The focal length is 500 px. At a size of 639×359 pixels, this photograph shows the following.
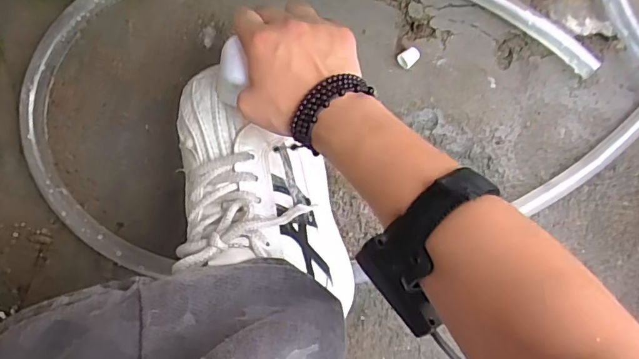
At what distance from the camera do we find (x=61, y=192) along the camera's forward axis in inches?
18.34

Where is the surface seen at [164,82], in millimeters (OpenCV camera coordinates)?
(-154, -96, 498)

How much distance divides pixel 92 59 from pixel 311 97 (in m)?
0.271

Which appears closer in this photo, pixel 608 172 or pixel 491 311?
pixel 491 311

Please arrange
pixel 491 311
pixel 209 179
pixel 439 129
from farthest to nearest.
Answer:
pixel 439 129
pixel 209 179
pixel 491 311

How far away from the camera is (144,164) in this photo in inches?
19.49

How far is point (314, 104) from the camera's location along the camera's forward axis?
33.5 cm

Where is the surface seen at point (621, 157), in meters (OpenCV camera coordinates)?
(0.345, -0.025, 0.569)

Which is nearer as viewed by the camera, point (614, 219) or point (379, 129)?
point (379, 129)

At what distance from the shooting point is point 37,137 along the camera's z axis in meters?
0.468

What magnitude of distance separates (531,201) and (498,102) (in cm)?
11.4

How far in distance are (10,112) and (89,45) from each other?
9.8 cm

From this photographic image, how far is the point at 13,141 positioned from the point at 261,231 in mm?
277

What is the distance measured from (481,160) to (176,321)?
15.05 inches

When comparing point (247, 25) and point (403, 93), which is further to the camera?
point (403, 93)

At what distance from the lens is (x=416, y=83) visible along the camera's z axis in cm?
53.3

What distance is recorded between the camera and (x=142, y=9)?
48.8 cm

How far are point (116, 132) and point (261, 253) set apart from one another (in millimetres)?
225

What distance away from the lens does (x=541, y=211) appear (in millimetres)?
555

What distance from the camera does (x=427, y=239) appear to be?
0.868ft

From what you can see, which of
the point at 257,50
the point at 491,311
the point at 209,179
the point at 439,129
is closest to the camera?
the point at 491,311

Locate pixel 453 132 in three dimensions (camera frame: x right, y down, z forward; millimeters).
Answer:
(146, -51, 541)

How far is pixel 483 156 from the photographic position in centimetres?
54.8
